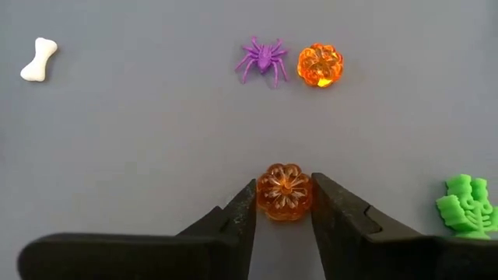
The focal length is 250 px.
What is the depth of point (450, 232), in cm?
10.5
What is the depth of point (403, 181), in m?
0.113
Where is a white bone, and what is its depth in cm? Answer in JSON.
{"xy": [38, 59], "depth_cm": 12.7}
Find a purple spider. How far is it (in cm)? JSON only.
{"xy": [264, 57], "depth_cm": 13.2}
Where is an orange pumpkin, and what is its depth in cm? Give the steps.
Location: (285, 191)
Edges: (284, 164), (284, 221)
Apparent size = 221 - 164 = 57 px
Real size ≈ 2.3 cm
Depth = focal length * real size / apparent size = 250 * 2.3 / 57 = 10.1 cm
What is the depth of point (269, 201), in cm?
10.0
